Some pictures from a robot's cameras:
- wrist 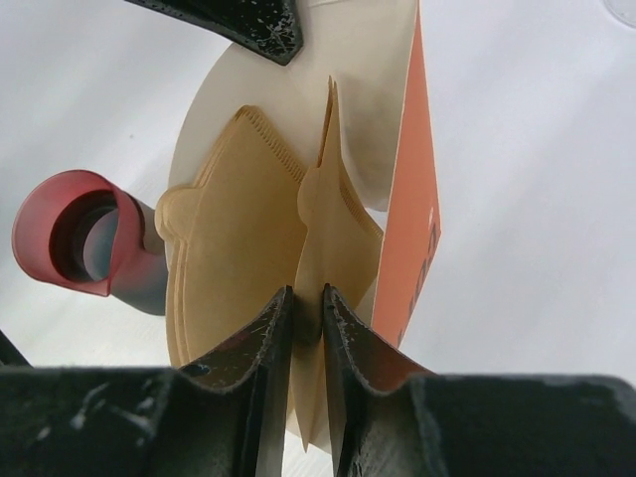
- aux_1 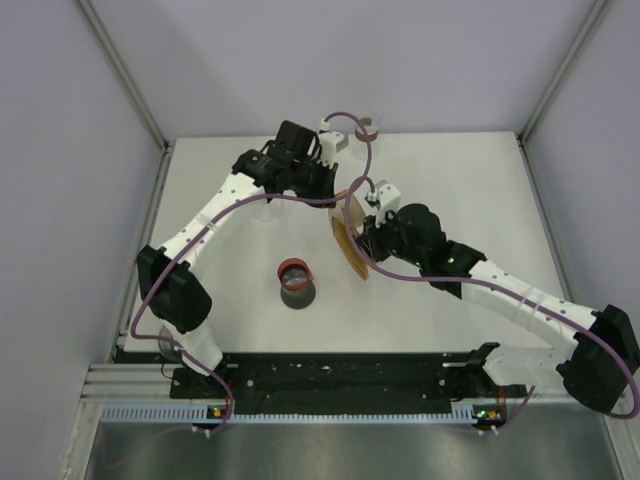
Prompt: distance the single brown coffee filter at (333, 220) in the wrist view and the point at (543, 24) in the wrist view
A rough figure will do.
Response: 14 inches.

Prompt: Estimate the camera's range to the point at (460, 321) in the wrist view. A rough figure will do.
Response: 12 inches.

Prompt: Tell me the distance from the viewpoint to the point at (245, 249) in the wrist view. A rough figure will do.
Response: 6 inches.

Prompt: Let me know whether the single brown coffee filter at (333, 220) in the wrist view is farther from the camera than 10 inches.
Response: No.

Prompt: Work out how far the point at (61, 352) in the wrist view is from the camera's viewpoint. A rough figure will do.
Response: 14 inches.

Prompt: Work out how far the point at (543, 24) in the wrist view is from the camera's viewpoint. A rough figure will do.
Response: 15 inches.

